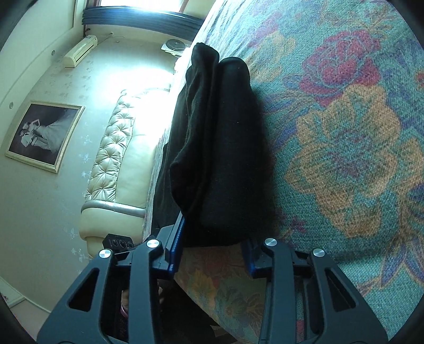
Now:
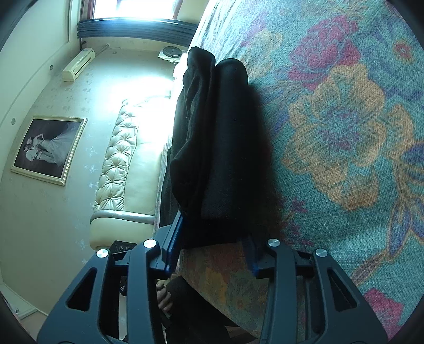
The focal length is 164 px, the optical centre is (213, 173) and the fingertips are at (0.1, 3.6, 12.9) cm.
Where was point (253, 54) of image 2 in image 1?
[261, 57]
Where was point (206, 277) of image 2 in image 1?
[195, 279]
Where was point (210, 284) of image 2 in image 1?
[199, 287]
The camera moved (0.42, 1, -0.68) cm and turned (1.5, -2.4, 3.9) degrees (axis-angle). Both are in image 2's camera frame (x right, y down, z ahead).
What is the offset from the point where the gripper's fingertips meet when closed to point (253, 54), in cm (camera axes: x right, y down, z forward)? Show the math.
In image 1: (261, 57)
Lens distortion: too large to triangulate
Depth ≈ 14.9 cm
Right of the camera ≈ 4.7 cm
Down from the camera ≈ -13.8 cm
Offset = (right, down, depth) - fingertips = (4.7, -13.8, 14.9) - (0.1, 3.6, 12.9) = (4.6, -17.4, 2.0) cm
Is that point where the fingertips would close? no
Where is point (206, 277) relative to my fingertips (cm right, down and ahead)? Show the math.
In image 1: (195, 279)
Lens distortion: too large to triangulate
Depth ≈ 20.3 cm
Right of the camera ≈ -1.0 cm
Down from the camera ≈ 15.1 cm
Offset = (right, down, depth) - fingertips = (-1.0, 15.1, 20.3) - (0.1, 3.6, 12.9) = (-1.1, 11.5, 7.4) cm
Is that point where the fingertips would close? no
